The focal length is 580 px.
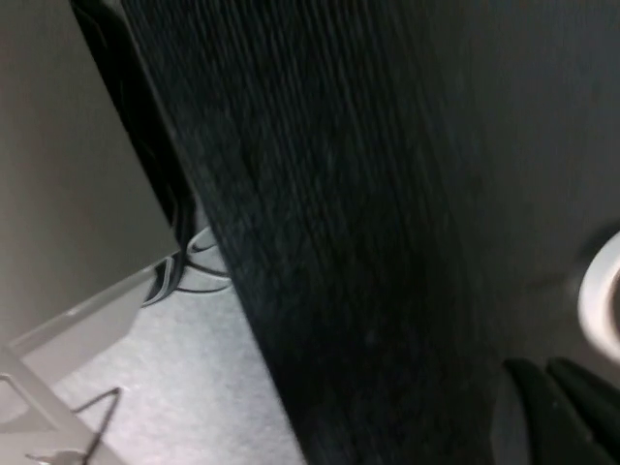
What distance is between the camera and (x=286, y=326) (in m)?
0.357

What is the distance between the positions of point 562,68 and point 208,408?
1056 mm

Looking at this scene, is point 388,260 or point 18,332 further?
point 18,332

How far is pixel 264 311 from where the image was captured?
35.3cm

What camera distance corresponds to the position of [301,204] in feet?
1.125

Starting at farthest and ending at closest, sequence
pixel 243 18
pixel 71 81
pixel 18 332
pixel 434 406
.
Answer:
1. pixel 71 81
2. pixel 18 332
3. pixel 434 406
4. pixel 243 18

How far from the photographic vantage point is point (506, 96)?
0.341 meters

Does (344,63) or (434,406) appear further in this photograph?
(434,406)

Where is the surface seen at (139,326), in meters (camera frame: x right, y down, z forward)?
(-0.326, 0.175, 1.181)

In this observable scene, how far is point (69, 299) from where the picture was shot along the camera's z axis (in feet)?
2.253

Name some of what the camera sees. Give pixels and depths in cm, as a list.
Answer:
- white tape roll (601,310): 36.6 cm

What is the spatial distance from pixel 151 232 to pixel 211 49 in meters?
0.621

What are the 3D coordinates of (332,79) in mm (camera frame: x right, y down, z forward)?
(17, -90, 330)

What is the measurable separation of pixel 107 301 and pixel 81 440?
458 mm

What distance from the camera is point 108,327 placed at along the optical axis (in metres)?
0.931

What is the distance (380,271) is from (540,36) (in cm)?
16.3

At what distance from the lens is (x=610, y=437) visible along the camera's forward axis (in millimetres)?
87

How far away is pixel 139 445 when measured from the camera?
4.088 feet
